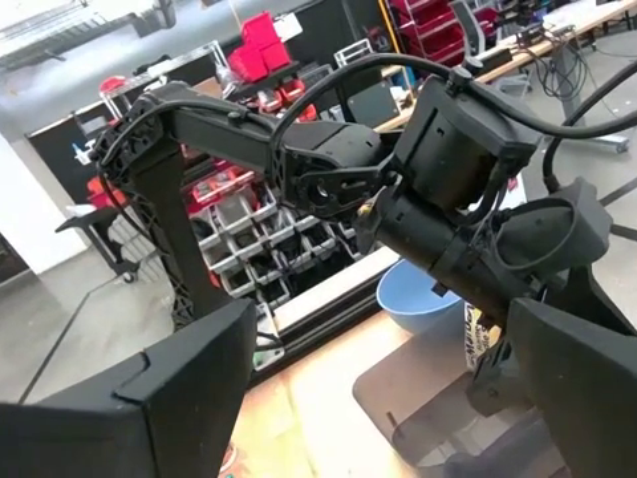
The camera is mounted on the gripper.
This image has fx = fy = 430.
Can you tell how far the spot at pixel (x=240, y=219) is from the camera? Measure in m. Approximately 2.197 m.
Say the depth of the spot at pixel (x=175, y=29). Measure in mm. Approximately 4594 mm.
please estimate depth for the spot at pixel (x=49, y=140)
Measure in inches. Approximately 169.4 in.
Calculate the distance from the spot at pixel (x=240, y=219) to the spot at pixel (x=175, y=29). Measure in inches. Approximately 133.3 in.
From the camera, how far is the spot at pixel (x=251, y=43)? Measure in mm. Approximately 2033 mm.
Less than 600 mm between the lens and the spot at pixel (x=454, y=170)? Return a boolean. True
